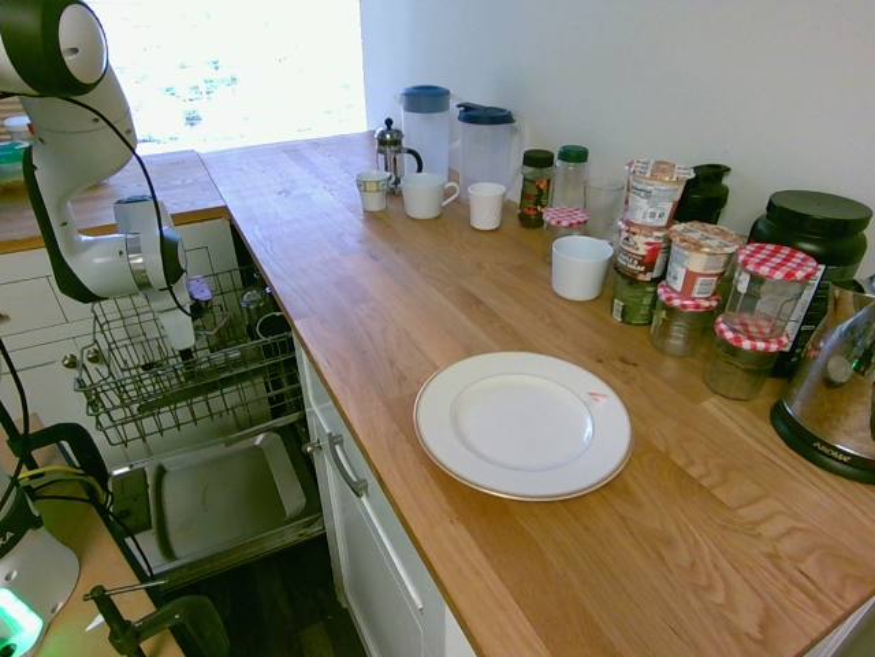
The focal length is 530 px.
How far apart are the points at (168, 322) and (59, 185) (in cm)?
29.1
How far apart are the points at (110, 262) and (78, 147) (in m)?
0.208
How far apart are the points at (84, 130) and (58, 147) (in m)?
0.040
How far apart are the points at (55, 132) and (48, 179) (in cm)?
8.0
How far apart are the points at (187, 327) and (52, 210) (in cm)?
28.2
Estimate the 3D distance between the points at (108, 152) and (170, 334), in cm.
35.0
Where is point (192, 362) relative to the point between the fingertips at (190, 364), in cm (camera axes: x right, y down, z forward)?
0.8, -0.6, -1.1
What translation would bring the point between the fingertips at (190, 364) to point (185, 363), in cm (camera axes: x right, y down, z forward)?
-0.3, -0.4, -1.8
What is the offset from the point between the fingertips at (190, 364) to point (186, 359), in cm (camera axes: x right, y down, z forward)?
0.2, -1.2, -2.2
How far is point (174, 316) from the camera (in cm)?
91.5
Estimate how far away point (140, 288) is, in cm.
82.9
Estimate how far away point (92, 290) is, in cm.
80.6
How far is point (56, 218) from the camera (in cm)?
72.4
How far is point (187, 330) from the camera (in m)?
0.931
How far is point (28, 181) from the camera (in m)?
0.676
